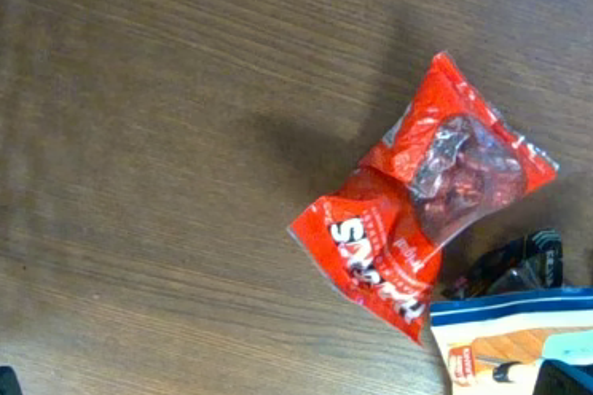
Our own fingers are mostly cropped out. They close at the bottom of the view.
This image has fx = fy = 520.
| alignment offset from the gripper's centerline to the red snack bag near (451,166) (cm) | right: 10.1; down: 4.0 |
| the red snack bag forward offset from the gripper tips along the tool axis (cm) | 21.7 |
